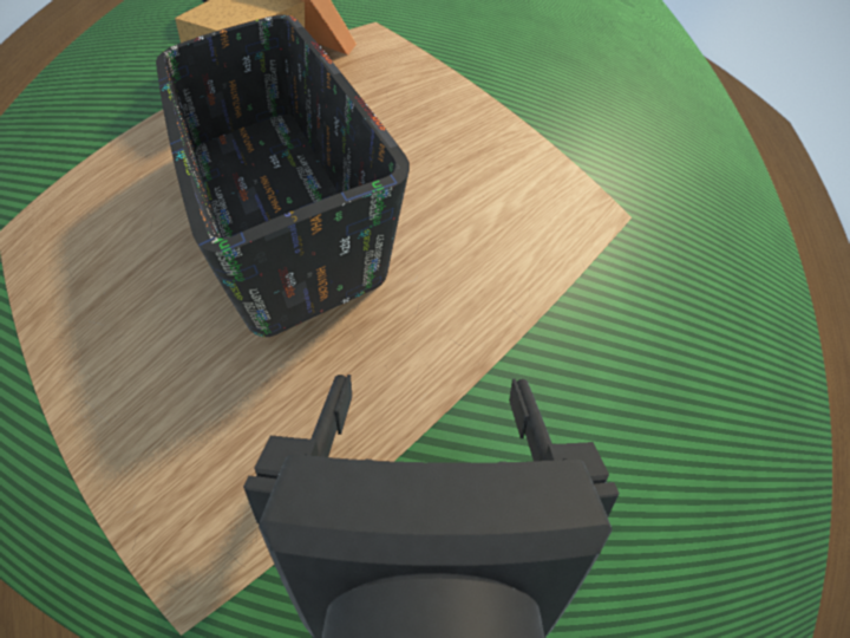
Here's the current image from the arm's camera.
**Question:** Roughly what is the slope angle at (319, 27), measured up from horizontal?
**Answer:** 57°

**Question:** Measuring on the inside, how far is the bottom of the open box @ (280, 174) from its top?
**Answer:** 84 millimeters

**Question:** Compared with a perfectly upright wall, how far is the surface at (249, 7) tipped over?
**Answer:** 90°

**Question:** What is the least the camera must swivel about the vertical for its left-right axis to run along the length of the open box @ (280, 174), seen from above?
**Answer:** 59°

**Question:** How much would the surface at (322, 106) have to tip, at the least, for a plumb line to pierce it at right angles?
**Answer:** 90°

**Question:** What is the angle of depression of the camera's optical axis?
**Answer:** 66°

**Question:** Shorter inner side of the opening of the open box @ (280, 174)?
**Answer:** 79 millimeters

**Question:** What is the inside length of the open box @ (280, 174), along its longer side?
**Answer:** 158 millimeters

